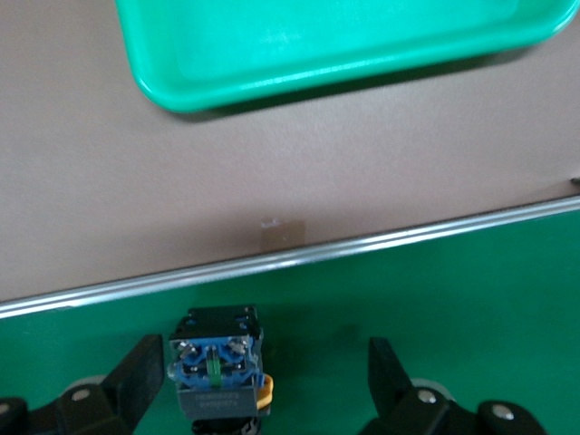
Operator: How far is pixel (48,268) to pixel (264,328)?
A: 31.7 cm
B: 58.8 cm
C: 17.1 cm
D: 108.9 cm
Robot: C
Operator: I'd like to know which is nearer the camera: pixel (246,282) or the button near (217,376).
A: the button near (217,376)
B: pixel (246,282)
Robot: A
Operator: If I drew a straight line from the button near (217,376) to pixel (198,193), how long would it be?
A: 12.5 cm
B: 18.2 cm
Robot: A
Operator: Which is nearer in depth, pixel (458,342) or pixel (198,193)?
A: pixel (198,193)
B: pixel (458,342)
Robot: B
